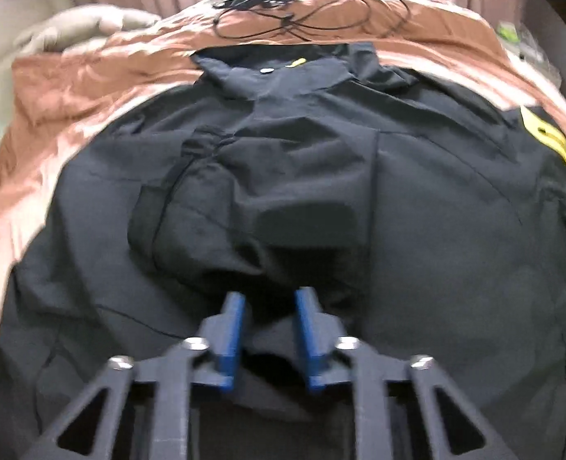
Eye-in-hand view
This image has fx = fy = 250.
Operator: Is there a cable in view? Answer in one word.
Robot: Yes
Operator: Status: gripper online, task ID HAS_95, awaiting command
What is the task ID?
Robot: HAS_95
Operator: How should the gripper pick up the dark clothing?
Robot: Pinch a raised fold of the fabric gently and lift slowly so it doesn't snag.
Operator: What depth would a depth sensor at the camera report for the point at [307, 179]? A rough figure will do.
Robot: Close to 129 mm.
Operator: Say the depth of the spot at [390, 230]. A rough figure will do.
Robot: Maybe 137 mm.
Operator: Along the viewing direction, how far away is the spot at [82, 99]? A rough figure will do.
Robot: Depth: 357 mm.
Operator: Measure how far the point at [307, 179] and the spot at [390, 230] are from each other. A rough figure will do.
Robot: Looks like 56 mm.
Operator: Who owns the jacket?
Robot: I can't tell from the photo who owns it.
